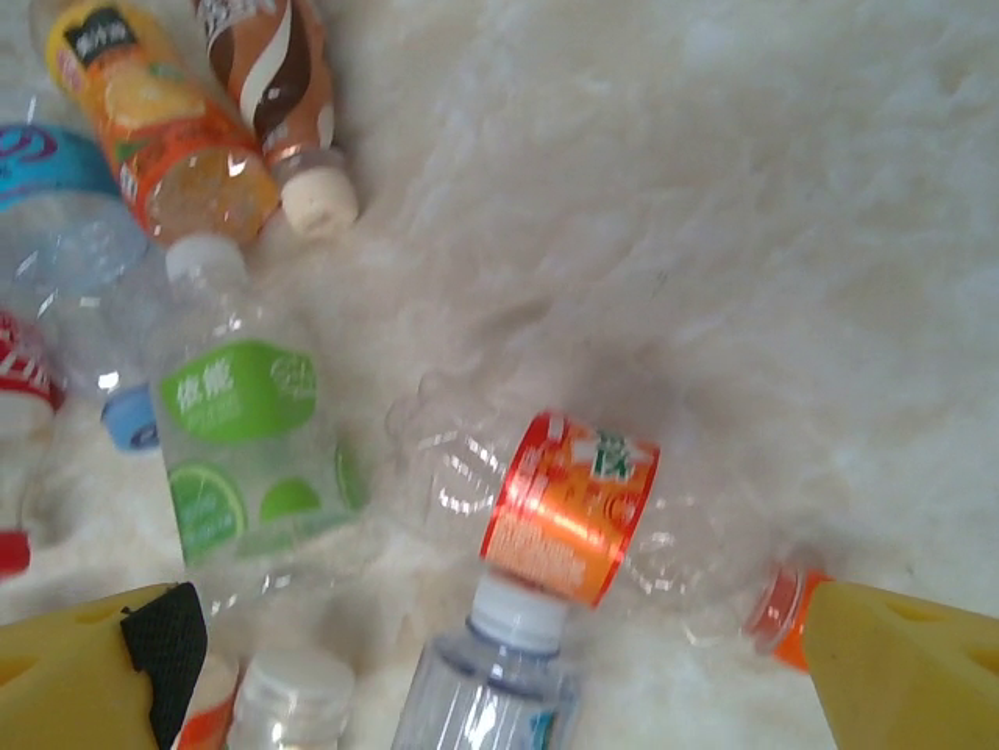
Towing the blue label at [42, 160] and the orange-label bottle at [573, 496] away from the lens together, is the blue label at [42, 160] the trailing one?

no

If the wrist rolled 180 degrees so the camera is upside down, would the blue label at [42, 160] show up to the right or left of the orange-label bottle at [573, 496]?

right

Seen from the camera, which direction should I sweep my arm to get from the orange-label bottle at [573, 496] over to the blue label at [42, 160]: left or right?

left

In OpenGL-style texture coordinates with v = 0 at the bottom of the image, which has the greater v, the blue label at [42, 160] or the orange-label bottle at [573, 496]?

the blue label

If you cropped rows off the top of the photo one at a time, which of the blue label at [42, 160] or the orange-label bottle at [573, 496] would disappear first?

the blue label

